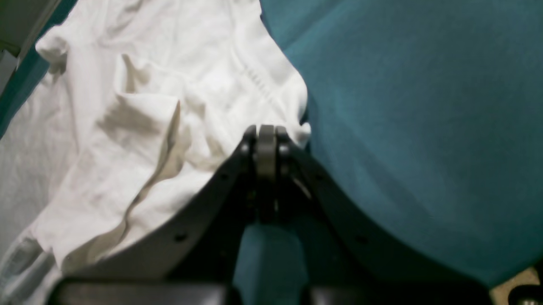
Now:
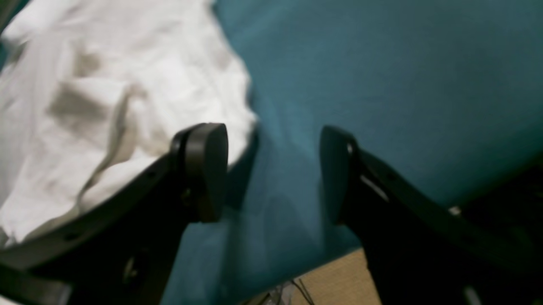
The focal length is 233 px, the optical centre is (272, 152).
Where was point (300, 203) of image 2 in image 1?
hidden
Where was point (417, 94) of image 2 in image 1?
[515, 109]
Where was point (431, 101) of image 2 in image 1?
[535, 117]
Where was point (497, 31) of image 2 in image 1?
out of view
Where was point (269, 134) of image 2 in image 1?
[326, 157]
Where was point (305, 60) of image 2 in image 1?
[366, 74]
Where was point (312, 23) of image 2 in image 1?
[372, 33]
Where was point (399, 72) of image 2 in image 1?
[488, 84]
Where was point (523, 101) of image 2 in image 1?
out of view
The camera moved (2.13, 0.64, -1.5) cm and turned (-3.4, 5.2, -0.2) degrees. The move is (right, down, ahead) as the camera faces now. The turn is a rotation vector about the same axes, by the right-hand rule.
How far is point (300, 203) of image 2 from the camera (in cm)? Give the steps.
Match in image 1: hidden, so can't triangulate
Depth by eye ~ 13.9 cm
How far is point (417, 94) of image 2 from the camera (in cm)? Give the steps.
Match in image 1: (515, 109)
Lens distortion: small
With the camera's turn undone = (515, 109) rotated by (3.4, -5.2, 0.2) degrees = (477, 100)
Disparity in x = 477 - 417 = 60 px
Pixels from centre = 477 - 272 = 205 px
Depth = (focal length * move right - pixels from centre * move ahead) / disparity = (233 * 2.13 - 205 * (-1.5)) / 60 = (496.29 - (-307.5)) / 60 = 803.79 / 60 = 13.4 cm
